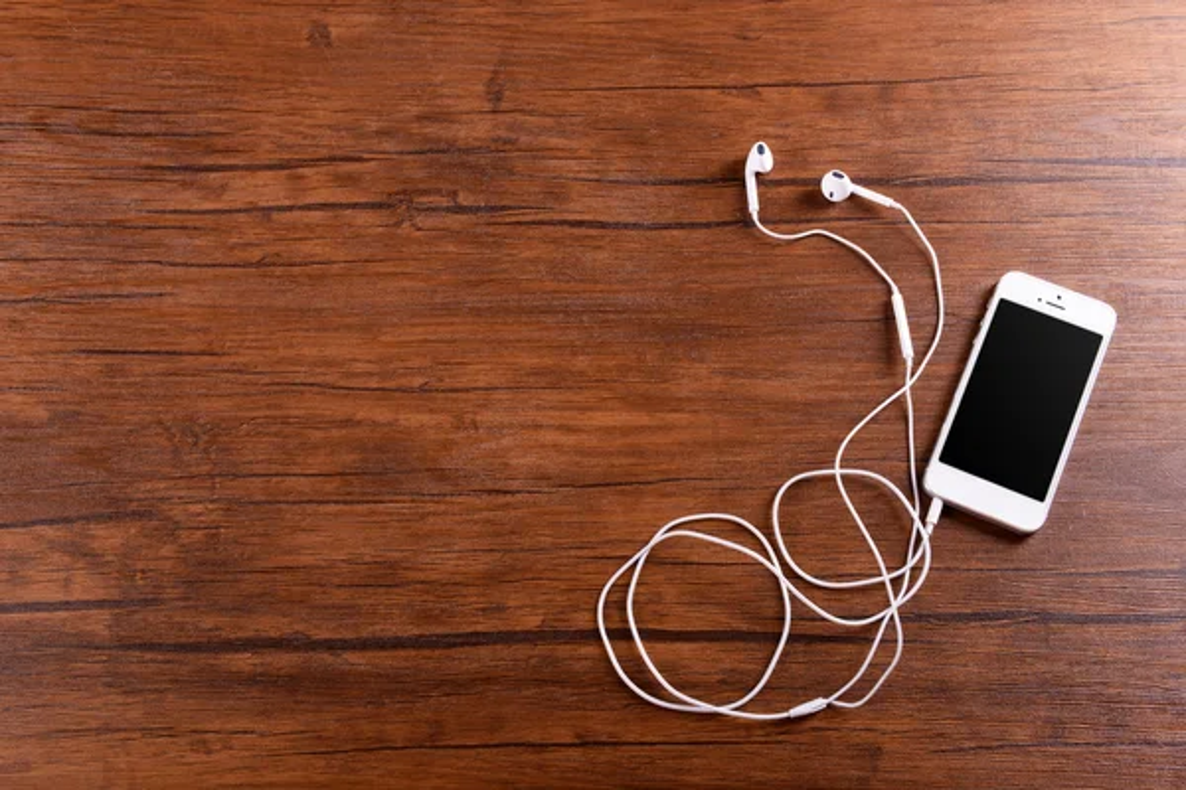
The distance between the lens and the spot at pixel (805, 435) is 865 mm.
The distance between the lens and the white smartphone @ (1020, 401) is 866 mm.
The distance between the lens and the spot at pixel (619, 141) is 885 mm.
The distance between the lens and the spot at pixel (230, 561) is 844 mm.
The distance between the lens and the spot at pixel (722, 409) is 865 mm.
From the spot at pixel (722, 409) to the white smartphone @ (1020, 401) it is 152 mm.
